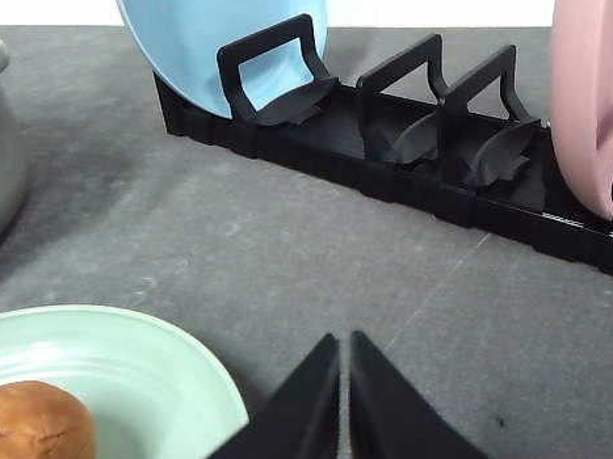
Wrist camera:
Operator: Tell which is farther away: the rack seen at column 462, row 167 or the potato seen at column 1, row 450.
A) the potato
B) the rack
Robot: B
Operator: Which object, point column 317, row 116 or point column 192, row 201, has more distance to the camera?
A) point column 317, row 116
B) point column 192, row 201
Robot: A
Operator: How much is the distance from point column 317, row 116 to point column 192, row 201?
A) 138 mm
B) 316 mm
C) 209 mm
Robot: A
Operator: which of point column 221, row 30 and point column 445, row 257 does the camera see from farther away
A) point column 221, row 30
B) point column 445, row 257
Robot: A
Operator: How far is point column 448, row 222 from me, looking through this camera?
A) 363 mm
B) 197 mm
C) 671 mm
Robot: A
